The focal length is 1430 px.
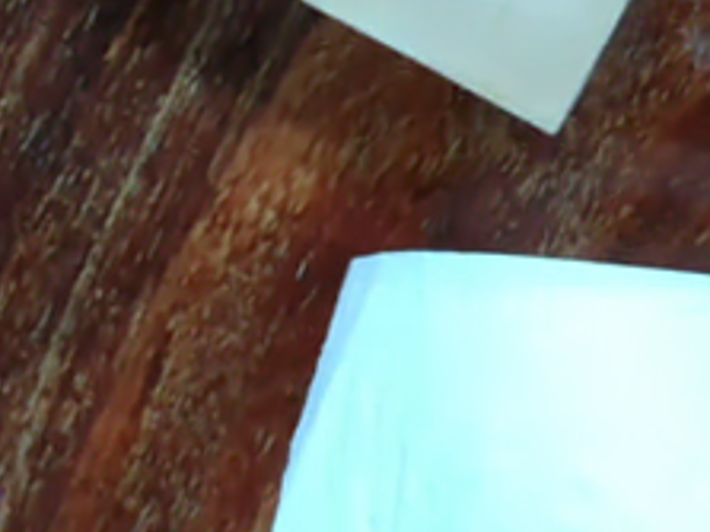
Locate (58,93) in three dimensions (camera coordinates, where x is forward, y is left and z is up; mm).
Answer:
(371, 71, 42)

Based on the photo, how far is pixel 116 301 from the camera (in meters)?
0.378

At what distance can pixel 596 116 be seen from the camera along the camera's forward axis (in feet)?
1.134

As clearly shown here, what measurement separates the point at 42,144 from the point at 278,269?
0.064 meters

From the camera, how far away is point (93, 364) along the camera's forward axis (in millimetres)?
382

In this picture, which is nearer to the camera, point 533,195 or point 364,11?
point 364,11

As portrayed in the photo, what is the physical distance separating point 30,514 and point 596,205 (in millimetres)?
166

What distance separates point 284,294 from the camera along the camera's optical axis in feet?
1.211

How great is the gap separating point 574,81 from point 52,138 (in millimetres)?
146

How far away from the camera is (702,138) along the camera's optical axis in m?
0.341

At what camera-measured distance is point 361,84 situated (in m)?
0.356

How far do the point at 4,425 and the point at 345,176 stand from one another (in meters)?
0.108

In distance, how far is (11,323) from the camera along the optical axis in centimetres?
38.4

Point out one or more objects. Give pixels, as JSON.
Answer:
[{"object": "roll", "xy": [603, 418]}]

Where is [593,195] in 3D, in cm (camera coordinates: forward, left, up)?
(34.9, -5.8, 1.7)

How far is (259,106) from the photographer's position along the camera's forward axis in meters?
0.362

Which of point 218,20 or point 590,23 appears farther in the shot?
point 218,20
